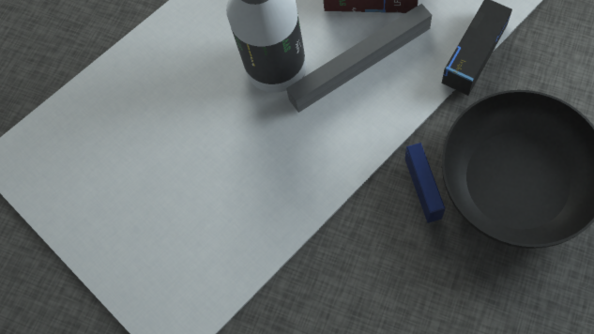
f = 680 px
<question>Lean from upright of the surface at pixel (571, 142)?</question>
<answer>44°</answer>
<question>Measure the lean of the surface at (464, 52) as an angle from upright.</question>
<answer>90°</answer>
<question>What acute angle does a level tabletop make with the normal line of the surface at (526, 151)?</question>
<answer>90°</answer>
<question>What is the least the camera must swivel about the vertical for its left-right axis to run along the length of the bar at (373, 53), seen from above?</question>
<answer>34°</answer>
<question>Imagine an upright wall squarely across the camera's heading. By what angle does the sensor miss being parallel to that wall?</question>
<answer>68°</answer>
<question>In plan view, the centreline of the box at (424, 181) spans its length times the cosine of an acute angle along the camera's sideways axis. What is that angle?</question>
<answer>75°</answer>
